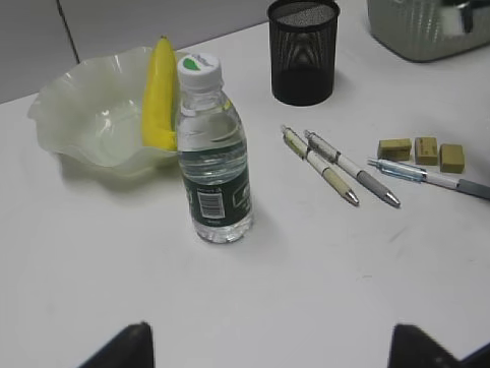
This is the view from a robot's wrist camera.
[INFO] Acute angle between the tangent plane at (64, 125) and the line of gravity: 27°
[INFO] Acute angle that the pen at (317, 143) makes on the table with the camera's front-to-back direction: 29°
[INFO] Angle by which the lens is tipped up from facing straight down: 48°
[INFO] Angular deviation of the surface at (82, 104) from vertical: 30°
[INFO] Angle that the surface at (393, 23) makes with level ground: 80°
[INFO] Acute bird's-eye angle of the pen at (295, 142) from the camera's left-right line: 62°
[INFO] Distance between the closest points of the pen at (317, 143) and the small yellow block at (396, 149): 2.8 cm
